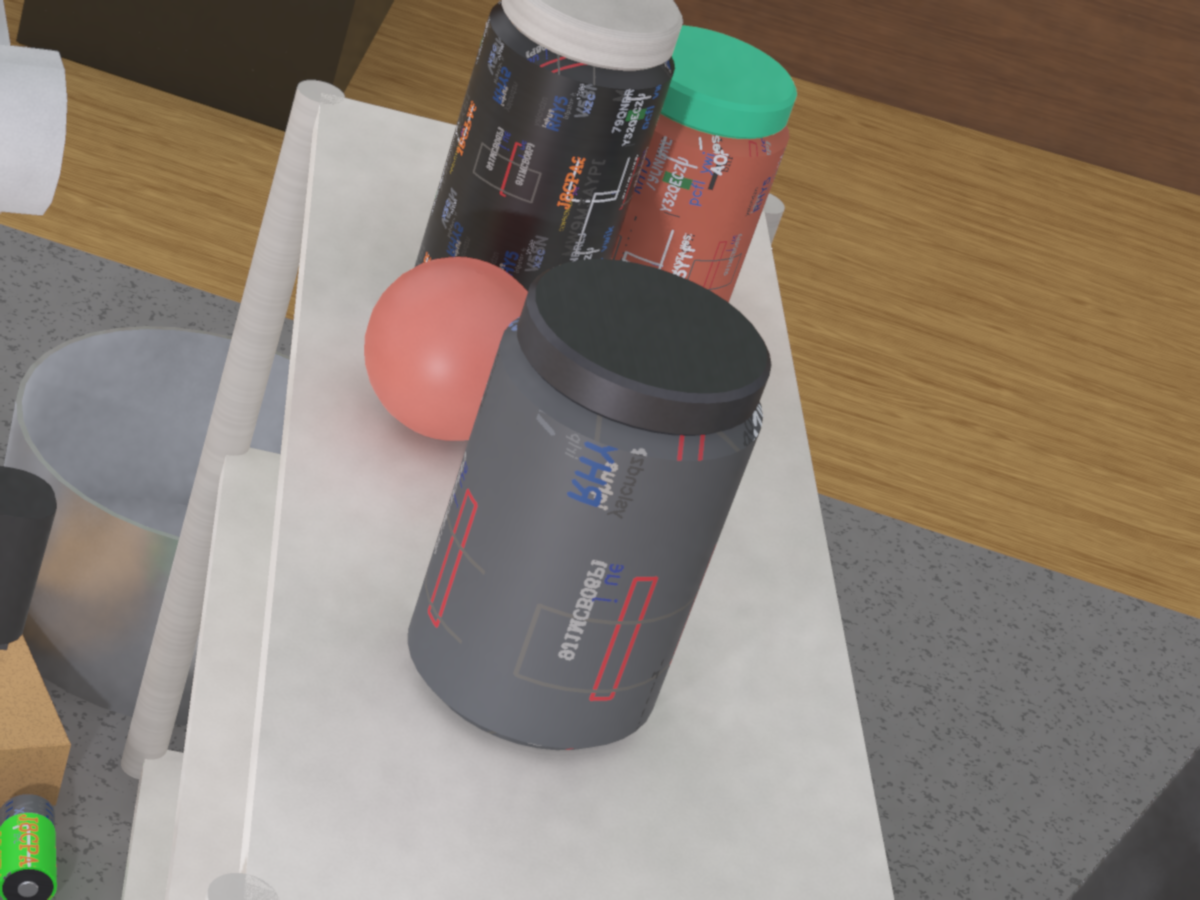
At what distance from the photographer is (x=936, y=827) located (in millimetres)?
1556

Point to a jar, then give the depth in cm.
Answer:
(588, 503), 82.2 cm

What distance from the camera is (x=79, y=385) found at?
151.7cm

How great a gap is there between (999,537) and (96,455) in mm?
1704

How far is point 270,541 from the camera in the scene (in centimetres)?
125.1

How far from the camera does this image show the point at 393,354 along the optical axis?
97.5 centimetres

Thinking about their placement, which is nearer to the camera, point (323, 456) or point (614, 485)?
point (614, 485)

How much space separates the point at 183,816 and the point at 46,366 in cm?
45.3

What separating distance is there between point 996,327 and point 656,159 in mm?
2485

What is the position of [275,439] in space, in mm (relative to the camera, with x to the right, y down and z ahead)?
(-180, -6, 1565)

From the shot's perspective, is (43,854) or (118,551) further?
(118,551)

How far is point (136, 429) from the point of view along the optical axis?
156.1cm

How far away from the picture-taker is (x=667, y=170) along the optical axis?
108.7 cm

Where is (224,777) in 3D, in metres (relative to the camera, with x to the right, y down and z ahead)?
(-0.147, 0.129, 1.110)

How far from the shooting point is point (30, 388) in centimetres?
146.5

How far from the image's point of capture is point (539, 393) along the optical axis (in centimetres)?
82.0

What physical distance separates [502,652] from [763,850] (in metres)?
0.102

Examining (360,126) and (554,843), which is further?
(360,126)
